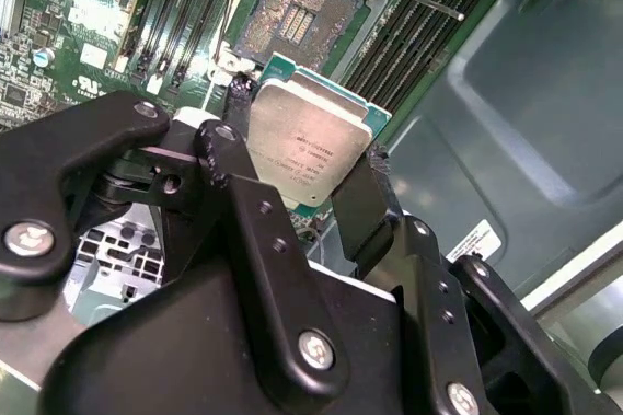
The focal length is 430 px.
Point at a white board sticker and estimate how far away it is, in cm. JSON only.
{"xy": [483, 242], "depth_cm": 18.4}
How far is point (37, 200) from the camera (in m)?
0.07
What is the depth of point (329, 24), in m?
0.24
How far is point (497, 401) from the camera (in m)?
0.10
